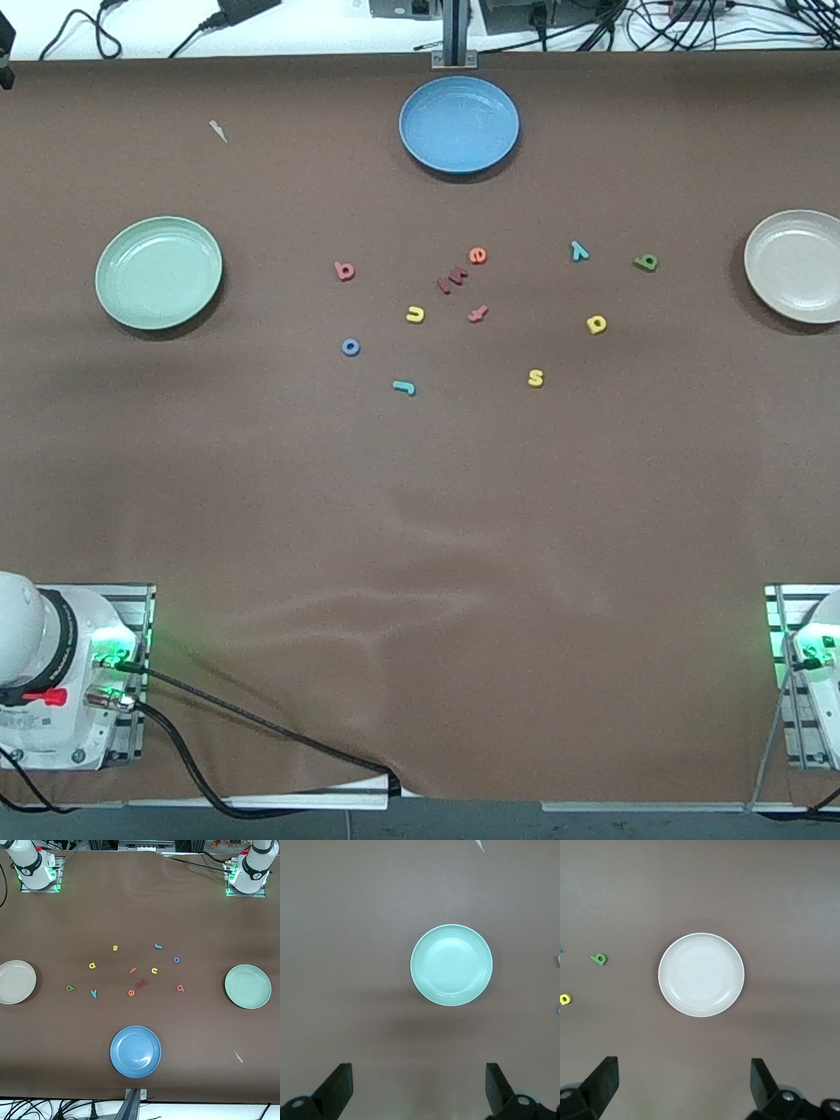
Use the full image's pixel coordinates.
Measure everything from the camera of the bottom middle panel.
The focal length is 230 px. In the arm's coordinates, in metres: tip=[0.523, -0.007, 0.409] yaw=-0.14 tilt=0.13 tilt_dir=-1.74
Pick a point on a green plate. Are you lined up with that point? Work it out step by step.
Green plate: at (451, 965)
Spot straight below the gripper: (430, 972)
Offset right in the picture ≈ 0.052 m
Offset up in the picture ≈ 0.016 m
Picture right, in the arm's axes = (cos(yaw), sin(yaw)) = (cos(-0.14), sin(-0.14)) = (0.990, -0.140)
Picture up, in the arm's axes = (-sin(yaw), cos(yaw)) = (0.140, 0.990)
Move = offset right × picture right + offset up × picture up = 0.052 × (0.990, -0.140) + 0.016 × (0.140, 0.990) = (0.054, 0.009) m
Goal = tip + move = (0.523, -0.007) + (0.054, 0.009) = (0.577, 0.002) m
Length of the move = √(0.054² + 0.009²) = 0.055 m
Lined up (within 0.02 m)? 0.055 ≥ 0.02, so no
